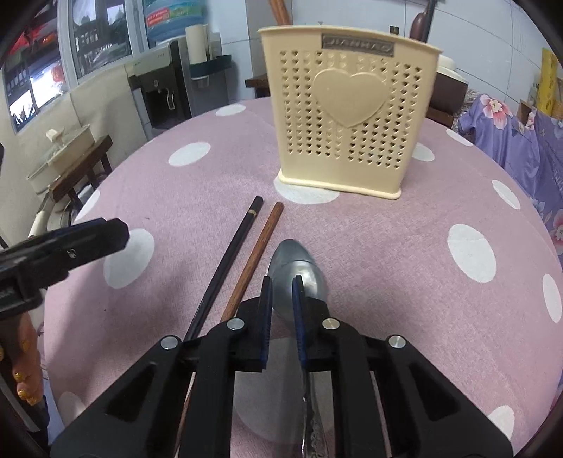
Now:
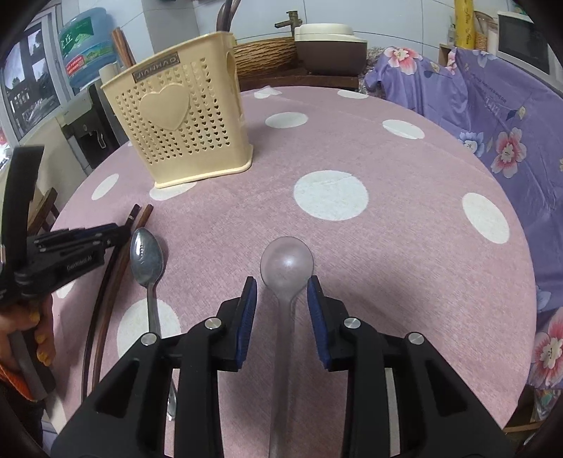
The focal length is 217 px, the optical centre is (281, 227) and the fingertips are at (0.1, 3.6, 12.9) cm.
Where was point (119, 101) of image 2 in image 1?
[283, 59]
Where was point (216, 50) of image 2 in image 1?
[433, 68]
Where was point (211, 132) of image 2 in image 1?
[386, 148]
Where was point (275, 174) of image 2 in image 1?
[428, 215]
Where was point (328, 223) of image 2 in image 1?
[475, 284]
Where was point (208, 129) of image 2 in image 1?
[385, 143]
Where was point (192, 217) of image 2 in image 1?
[348, 240]
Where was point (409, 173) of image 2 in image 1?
[516, 246]
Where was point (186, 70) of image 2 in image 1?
[397, 70]
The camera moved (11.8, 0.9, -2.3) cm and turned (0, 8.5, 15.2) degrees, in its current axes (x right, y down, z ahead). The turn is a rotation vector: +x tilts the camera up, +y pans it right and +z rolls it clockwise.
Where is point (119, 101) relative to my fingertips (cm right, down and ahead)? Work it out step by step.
Same point in image 1: (283, 59)
Lens distortion: too large to triangulate
Depth: about 14.7 cm
Right of the camera: about -16.8 cm
Down from the camera: about -13.0 cm
Offset = (right, down, depth) - fingertips = (-16.8, -13.0, 14.7) - (0.1, 3.6, 12.9) = (-16.9, -16.6, 1.8) cm
Between the fingers? no
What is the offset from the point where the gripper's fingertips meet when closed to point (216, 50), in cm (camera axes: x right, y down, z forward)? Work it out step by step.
Same point in image 1: (433, 68)
Lens distortion: too large to triangulate
Depth: about 13.1 cm
Right of the camera: about -5.5 cm
Down from the camera: about -15.0 cm
Offset = (right, down, depth) - fingertips = (-5.5, -15.0, 13.1) - (0.1, 3.6, 12.9) = (-5.6, -18.6, 0.2) cm
Between the fingers? no
